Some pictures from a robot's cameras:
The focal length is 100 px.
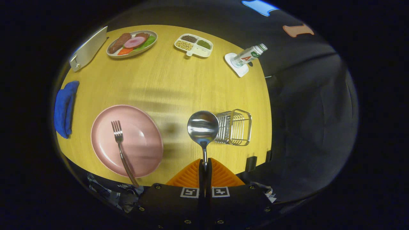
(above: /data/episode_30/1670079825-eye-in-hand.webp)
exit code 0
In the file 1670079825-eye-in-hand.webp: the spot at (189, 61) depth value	32.4 cm
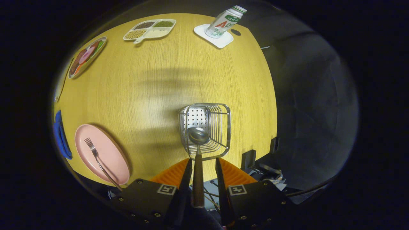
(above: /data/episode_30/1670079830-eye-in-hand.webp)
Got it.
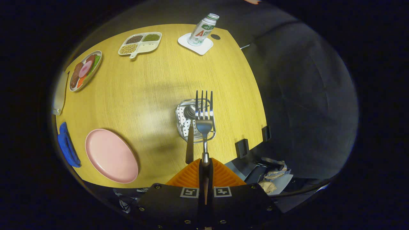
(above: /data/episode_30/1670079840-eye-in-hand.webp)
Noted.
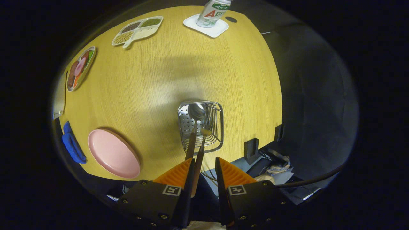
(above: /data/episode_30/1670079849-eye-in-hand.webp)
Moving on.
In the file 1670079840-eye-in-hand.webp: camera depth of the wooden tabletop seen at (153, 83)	27.1 cm
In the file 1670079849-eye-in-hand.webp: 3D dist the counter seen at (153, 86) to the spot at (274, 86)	41.6 cm
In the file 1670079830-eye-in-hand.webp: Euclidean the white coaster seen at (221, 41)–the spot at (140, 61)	27.7 cm
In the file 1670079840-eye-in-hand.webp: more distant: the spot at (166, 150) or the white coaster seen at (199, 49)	the white coaster seen at (199, 49)
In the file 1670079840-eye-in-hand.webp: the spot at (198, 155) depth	31.7 cm
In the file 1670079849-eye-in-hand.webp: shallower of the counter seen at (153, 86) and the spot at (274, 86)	the counter seen at (153, 86)
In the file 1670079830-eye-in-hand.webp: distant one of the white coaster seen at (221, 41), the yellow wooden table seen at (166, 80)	the white coaster
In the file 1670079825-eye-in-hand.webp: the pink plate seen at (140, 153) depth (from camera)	21.1 cm
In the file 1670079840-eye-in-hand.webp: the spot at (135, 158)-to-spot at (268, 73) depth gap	37.4 cm
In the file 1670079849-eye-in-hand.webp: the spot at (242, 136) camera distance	33.6 cm
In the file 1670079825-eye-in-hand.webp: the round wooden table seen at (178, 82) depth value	29.7 cm
